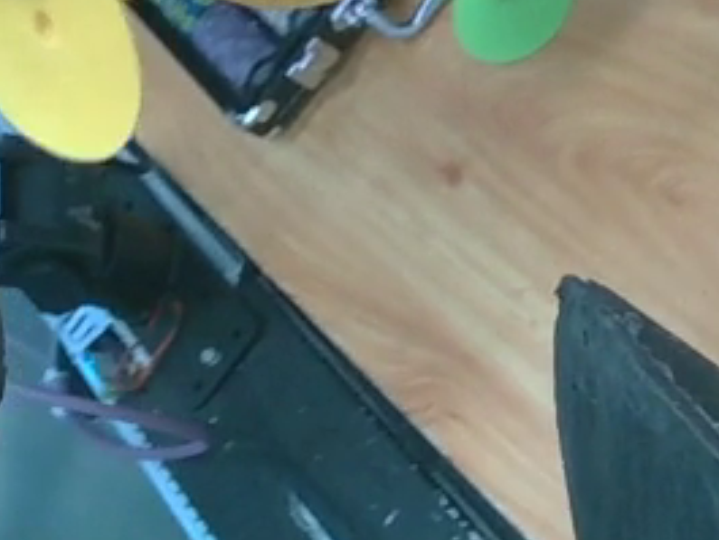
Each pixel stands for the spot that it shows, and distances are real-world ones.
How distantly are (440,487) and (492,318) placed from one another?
0.089 m

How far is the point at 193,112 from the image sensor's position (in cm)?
77.3

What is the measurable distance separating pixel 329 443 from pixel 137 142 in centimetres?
27.8

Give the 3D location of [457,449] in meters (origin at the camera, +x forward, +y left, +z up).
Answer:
(0.603, -0.049, -0.089)

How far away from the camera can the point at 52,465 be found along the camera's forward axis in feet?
2.510

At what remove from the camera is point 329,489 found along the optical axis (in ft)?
2.093

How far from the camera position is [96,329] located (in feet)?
2.536

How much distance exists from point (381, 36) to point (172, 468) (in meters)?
0.287

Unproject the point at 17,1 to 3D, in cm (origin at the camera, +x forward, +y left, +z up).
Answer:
(29.1, 8.8, 6.9)

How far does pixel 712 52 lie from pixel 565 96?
0.078 meters

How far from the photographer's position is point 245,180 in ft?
2.401

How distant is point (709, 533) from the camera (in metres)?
0.087

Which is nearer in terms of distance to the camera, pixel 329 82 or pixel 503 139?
pixel 503 139

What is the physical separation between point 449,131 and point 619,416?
0.549 m

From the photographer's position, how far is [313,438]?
0.653 m

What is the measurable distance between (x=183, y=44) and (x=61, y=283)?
184 millimetres

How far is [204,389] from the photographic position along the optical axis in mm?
706

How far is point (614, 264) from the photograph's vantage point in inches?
22.76

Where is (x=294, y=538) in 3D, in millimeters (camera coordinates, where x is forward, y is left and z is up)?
(643, 36, -143)
